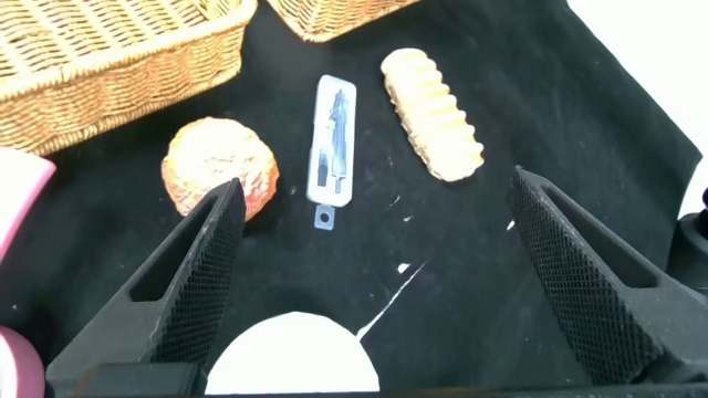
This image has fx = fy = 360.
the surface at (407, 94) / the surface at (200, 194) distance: 22 centimeters
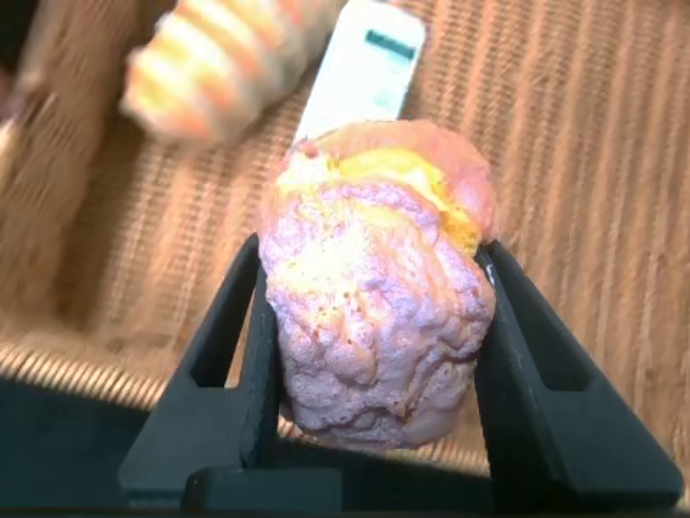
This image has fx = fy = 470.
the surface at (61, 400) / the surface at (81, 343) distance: 4 centimeters
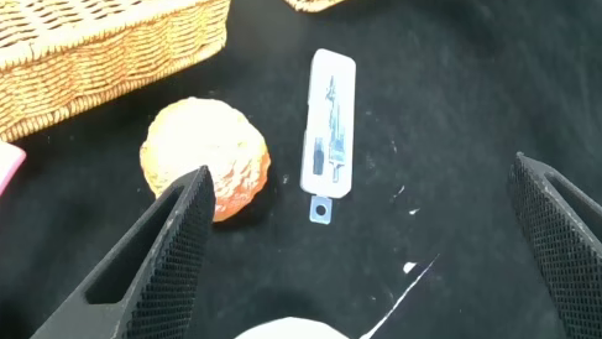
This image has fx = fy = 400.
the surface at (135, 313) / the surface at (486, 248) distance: 30 centimeters
